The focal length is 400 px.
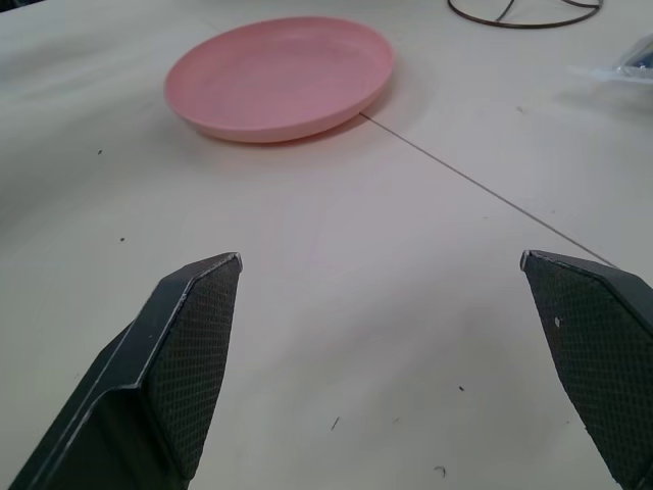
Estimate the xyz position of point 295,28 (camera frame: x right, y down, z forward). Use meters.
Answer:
(-0.027, -0.226, 0.420)

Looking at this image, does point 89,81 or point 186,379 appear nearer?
point 186,379

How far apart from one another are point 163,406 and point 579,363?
78mm

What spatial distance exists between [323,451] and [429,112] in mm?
265

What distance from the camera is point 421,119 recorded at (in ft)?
1.049

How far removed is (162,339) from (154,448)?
1.7 cm

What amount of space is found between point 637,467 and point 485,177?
229 mm

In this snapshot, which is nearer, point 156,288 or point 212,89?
point 156,288

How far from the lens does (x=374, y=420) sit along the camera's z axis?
0.167 meters

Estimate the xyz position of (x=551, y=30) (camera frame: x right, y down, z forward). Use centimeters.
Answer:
(23.3, -21.8, 40.6)

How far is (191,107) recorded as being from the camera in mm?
347

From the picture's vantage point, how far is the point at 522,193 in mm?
257

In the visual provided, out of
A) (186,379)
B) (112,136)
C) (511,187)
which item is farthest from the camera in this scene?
(112,136)

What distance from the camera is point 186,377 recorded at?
0.224 ft

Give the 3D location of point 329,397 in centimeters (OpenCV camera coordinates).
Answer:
(0.3, 6.6, 17.4)

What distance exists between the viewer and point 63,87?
1.380ft

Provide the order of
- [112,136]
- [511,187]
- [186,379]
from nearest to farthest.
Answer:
[186,379], [511,187], [112,136]

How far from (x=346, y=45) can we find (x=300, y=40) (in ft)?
0.172

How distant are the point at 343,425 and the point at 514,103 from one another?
288 millimetres

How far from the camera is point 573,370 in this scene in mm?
81

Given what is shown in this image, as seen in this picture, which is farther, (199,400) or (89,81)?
(89,81)

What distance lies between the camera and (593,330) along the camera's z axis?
0.246 ft

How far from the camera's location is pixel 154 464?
6.2cm
